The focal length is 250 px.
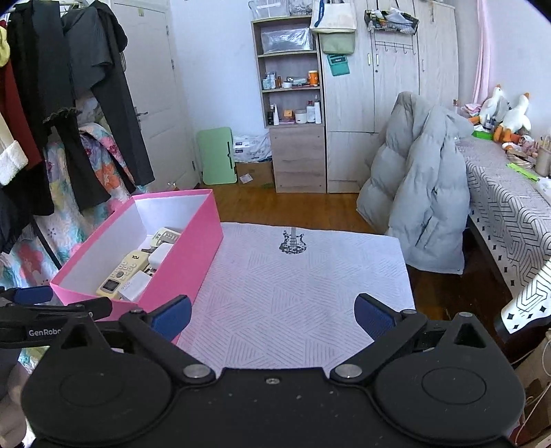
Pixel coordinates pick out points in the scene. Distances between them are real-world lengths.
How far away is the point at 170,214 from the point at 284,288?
29.9 cm

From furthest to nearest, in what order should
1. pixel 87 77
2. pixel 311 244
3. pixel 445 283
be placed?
pixel 445 283, pixel 87 77, pixel 311 244

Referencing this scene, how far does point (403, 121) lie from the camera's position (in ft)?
2.694

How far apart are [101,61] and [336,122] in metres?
1.658

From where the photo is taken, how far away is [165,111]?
1936mm

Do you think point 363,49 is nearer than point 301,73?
Yes

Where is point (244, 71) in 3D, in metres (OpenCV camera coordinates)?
(-0.247, -1.519, 1.951)

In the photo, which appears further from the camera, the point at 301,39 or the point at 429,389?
the point at 301,39

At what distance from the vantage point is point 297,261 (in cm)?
46.2

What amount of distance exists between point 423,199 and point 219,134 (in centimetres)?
213.2

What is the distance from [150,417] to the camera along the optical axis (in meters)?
0.039

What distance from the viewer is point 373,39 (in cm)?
132.1

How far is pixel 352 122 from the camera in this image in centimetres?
178.6

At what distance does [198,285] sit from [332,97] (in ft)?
6.000

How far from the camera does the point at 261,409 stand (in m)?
0.046

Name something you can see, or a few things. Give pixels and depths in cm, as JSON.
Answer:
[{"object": "table cover", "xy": [303, 286], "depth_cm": 41.0}, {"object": "box", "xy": [186, 262], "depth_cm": 37.5}, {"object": "grey puffer coat", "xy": [420, 193], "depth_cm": 73.2}]

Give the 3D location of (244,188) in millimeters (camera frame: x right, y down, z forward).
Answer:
(-268, -511, 2472)

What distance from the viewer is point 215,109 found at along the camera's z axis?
2.232 meters
